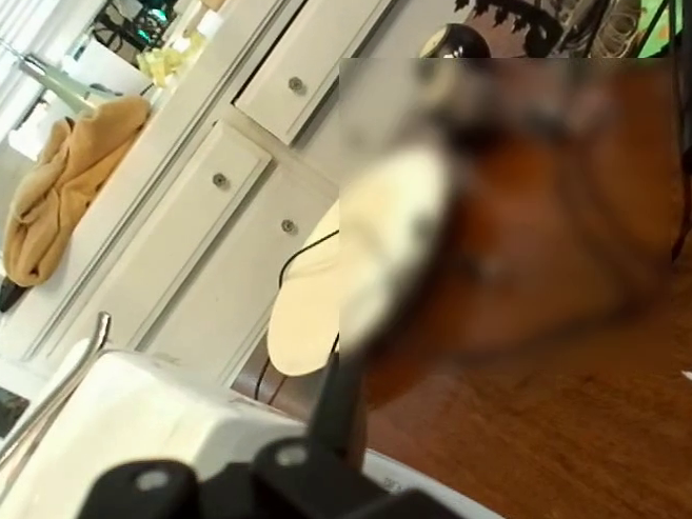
What distance separates the surface at x=157, y=103 from the camera in centimeters? Roughly is fine.
174

What distance separates the surface at x=297, y=223 from the camera in centimeters? Roughly is fine.
177

What distance separates the surface at x=417, y=263 from the camera in centimeters? Roughly is fine.
58

What distance separates the surface at x=508, y=477 from the camera in centimeters? Roughly is fine.
40

